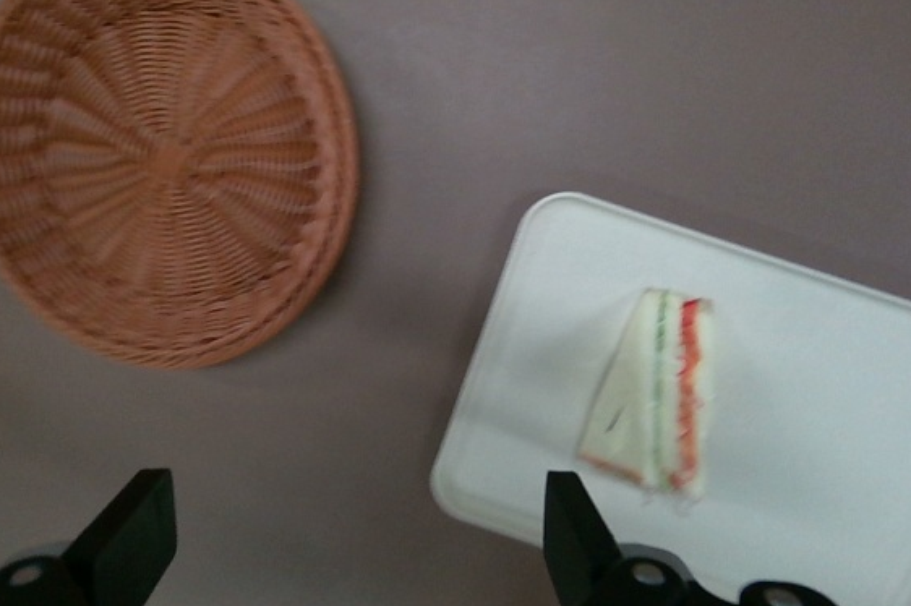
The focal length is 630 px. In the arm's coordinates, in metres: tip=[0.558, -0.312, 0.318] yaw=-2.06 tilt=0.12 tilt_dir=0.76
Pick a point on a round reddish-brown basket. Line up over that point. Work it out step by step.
Round reddish-brown basket: at (156, 130)
Going straight down, the gripper lands at: (440, 292)
Offset right in the image ≈ -0.208 m
Offset up in the image ≈ 0.124 m
Image right, in the arm's axes = (cos(yaw), sin(yaw)) = (cos(-2.06), sin(-2.06)) = (-0.470, -0.883)
Image up, in the arm's axes = (-sin(yaw), cos(yaw)) = (0.883, -0.470)
Move = offset right * image right + offset up * image up = -0.208 * (-0.470, -0.883) + 0.124 * (0.883, -0.470) = (0.207, 0.125) m
Goal = tip + move = (0.558, -0.312) + (0.207, 0.125) = (0.765, -0.187) m
Length of the move = sqrt(0.207^2 + 0.125^2) = 0.242 m
Lined up before moving (within 0.02 m)? 0.242 >= 0.02, so no
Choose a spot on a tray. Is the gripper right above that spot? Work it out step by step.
Tray: at (816, 451)
Going straight down, the gripper lands at: (440, 292)
Offset right in the image ≈ 0.280 m
Offset up in the image ≈ -0.121 m
Image right, in the arm's axes = (cos(yaw), sin(yaw)) = (cos(-2.06), sin(-2.06)) = (-0.470, -0.883)
Image up, in the arm's axes = (-sin(yaw), cos(yaw)) = (0.883, -0.470)
Move = offset right * image right + offset up * image up = 0.280 * (-0.470, -0.883) + (-0.121) * (0.883, -0.470) = (-0.238, -0.190) m
Goal = tip + move = (0.558, -0.312) + (-0.238, -0.190) = (0.320, -0.502) m
Length of the move = sqrt((-0.238)^2 + (-0.190)^2) = 0.305 m
Lined up (within 0.02 m)? 0.305 >= 0.02, so no
